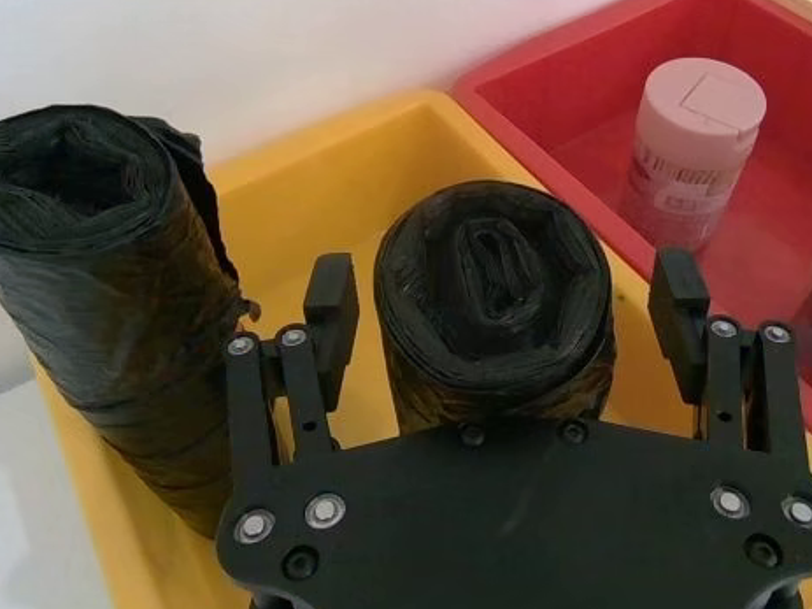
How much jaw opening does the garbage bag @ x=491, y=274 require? 4.7 cm
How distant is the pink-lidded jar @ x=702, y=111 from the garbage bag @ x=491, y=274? 17.7 cm
